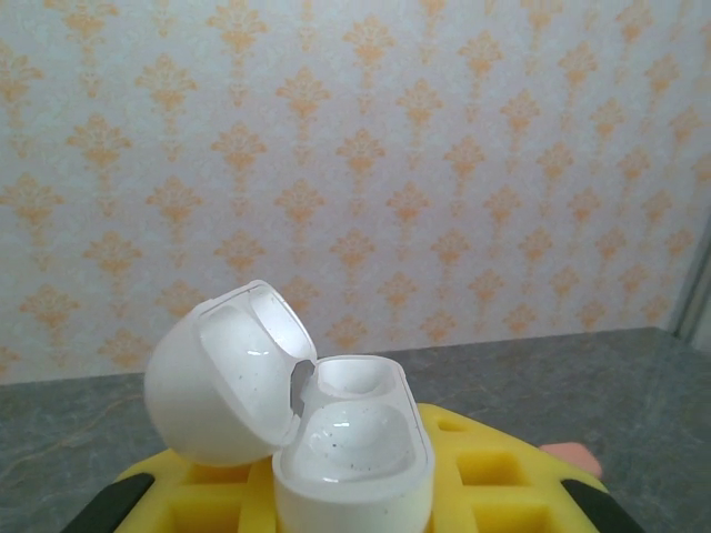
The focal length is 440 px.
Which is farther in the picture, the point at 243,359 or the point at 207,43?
the point at 207,43

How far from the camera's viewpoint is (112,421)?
47.1 cm

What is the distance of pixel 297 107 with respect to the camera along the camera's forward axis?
49.4 centimetres

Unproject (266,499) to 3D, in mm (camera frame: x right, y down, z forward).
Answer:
(-12, 32, 60)

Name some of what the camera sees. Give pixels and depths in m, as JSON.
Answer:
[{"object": "open white charging case", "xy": [332, 444], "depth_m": 0.062}]

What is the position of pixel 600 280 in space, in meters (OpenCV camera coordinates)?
(0.412, 0.021, 0.714)

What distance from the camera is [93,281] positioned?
503 millimetres

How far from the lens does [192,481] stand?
0.215 ft

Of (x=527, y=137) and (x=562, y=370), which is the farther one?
(x=562, y=370)

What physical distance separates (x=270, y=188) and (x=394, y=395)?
0.47 metres

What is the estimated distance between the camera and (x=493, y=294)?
66.6cm

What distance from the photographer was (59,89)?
428 mm

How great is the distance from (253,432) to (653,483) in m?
0.55

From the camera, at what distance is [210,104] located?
47.0 centimetres

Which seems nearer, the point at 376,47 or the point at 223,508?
the point at 223,508

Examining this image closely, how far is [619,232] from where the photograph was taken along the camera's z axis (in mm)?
688

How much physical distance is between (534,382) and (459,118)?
0.37 m

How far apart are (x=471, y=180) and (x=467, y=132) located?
0.06m
